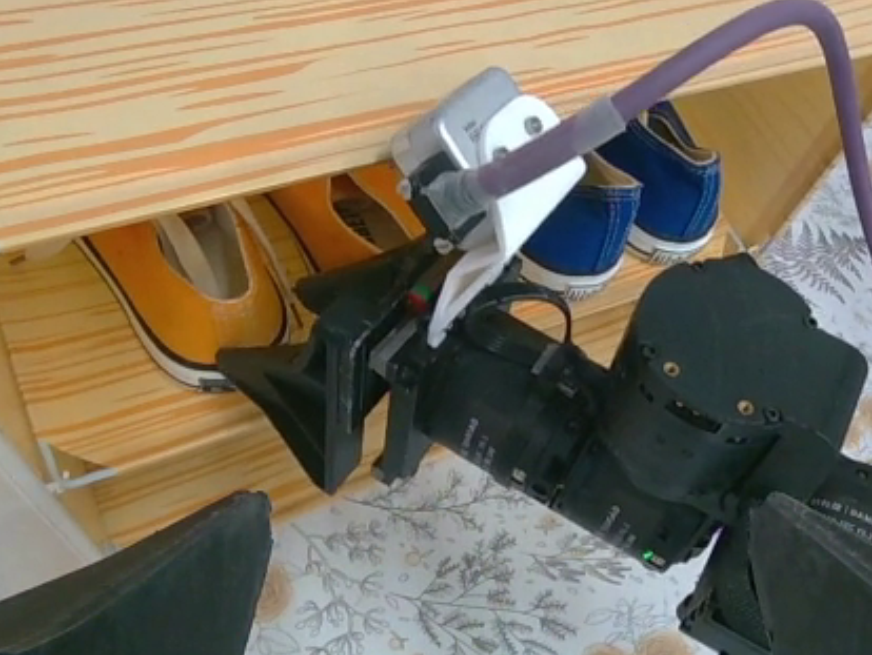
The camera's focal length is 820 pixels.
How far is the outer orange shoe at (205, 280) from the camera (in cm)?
36.8
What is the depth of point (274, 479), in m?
0.517
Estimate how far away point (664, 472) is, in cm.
24.4
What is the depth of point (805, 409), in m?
0.218
